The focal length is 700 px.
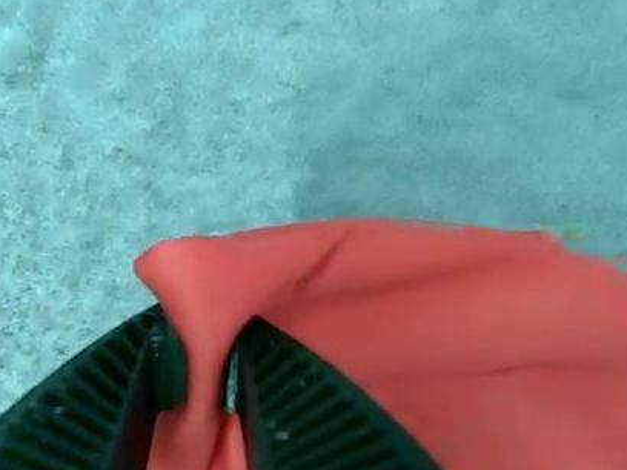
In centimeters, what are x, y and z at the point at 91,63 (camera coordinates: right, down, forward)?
(-5.5, -4.3, 16.9)

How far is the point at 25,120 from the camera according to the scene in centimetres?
16.8

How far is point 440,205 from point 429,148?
16mm

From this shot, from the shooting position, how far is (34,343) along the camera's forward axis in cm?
18.0

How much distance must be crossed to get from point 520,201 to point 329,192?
52 millimetres

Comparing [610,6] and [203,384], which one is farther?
[610,6]

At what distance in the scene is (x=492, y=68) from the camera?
0.616 feet

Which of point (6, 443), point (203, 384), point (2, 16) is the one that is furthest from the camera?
point (2, 16)

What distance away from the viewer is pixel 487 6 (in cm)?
18.4

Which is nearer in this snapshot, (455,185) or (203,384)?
(203,384)

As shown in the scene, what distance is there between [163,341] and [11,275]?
79 mm

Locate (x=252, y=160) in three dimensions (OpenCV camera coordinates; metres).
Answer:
(-0.016, -0.019, 0.181)

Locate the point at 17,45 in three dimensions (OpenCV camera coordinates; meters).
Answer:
(-0.073, -0.047, 0.164)

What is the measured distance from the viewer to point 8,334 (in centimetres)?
17.8

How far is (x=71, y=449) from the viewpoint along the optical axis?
8.9 cm

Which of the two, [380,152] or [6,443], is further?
[380,152]

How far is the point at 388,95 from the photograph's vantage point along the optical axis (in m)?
0.184

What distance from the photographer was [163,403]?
0.393 feet

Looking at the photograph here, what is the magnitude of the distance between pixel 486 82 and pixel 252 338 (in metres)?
0.104

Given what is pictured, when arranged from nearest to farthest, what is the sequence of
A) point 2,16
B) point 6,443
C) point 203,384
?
point 6,443, point 203,384, point 2,16

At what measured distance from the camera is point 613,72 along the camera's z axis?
194 millimetres

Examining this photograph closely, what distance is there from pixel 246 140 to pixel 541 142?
0.258ft
